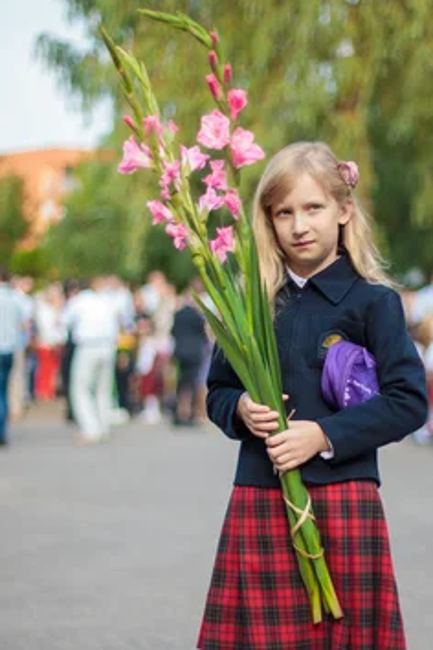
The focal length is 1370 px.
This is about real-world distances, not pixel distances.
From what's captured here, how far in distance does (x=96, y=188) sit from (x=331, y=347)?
35.0 m

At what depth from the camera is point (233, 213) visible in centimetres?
331

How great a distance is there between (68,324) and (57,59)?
962cm

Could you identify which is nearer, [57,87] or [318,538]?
[318,538]

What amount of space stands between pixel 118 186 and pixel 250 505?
19955 mm

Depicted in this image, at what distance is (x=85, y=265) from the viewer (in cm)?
4381

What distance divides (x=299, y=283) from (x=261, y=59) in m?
19.0

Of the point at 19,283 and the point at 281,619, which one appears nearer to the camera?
the point at 281,619

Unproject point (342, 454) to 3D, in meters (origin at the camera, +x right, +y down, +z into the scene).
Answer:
(0.30, 0.31, 3.30)

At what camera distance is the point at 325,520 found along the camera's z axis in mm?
3362

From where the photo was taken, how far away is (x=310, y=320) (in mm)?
3465

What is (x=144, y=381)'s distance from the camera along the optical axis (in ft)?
71.0

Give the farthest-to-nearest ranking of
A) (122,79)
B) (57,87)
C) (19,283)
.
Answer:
(57,87), (19,283), (122,79)

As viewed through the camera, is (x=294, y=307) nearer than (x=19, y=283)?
Yes

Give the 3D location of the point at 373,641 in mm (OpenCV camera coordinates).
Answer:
(386, 780, 3343)

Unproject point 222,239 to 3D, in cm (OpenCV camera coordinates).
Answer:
(2, -21, 335)

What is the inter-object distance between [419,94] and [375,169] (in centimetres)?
856

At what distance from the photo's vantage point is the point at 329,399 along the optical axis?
11.1 ft

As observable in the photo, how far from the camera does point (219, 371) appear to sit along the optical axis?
3.61m

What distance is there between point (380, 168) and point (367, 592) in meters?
29.2

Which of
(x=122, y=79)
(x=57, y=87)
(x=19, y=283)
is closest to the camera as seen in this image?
(x=122, y=79)

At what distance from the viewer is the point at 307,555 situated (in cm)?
329

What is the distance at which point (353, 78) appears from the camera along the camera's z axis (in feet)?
72.8
